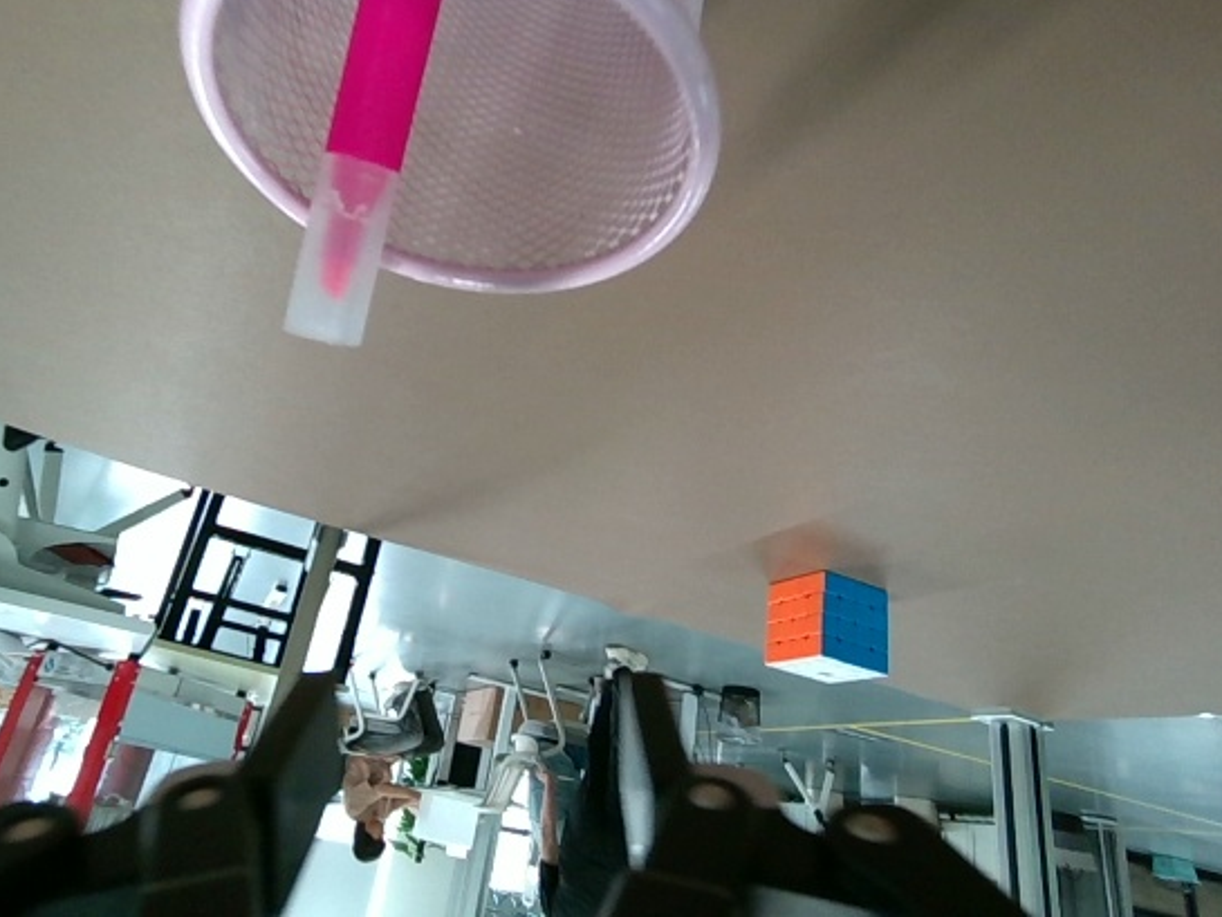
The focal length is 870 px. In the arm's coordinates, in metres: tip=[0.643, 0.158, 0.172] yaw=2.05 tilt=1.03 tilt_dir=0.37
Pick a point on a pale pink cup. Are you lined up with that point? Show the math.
Pale pink cup: at (463, 68)
Spot straight below the gripper: (604, 60)
Offset right in the image ≈ -0.027 m
Offset up in the image ≈ 0.034 m
Image right, in the arm's axes = (cos(yaw), sin(yaw)) = (cos(2.05), sin(2.05)) = (-0.461, 0.887)
Image up, in the arm's axes = (-sin(yaw), cos(yaw)) = (-0.887, -0.461)
Move = offset right × image right + offset up × image up = -0.027 × (-0.461, 0.887) + 0.034 × (-0.887, -0.461) = (-0.018, -0.040) m
Target = tip + move = (0.643, 0.158) + (-0.018, -0.040) = (0.625, 0.118) m
Length of the move = √((-0.018)² + (-0.040)²) = 0.044 m
Lined up (within 0.02 m)? 0.044 ≥ 0.02, so no
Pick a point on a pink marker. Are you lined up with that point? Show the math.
Pink marker: at (384, 43)
Spot straight below the gripper: (604, 60)
Offset right in the image ≈ -0.030 m
Offset up in the image ≈ 0.073 m
Image right, in the arm's axes = (cos(yaw), sin(yaw)) = (cos(2.05), sin(2.05)) = (-0.461, 0.887)
Image up, in the arm's axes = (-sin(yaw), cos(yaw)) = (-0.887, -0.461)
Move = offset right × image right + offset up × image up = -0.030 × (-0.461, 0.887) + 0.073 × (-0.887, -0.461) = (-0.051, -0.060) m
Target = tip + move = (0.643, 0.158) + (-0.051, -0.060) = (0.592, 0.098) m
Length of the move = √((-0.051)² + (-0.060)²) = 0.079 m
Lined up (within 0.02 m)? 0.079 ≥ 0.02, so no
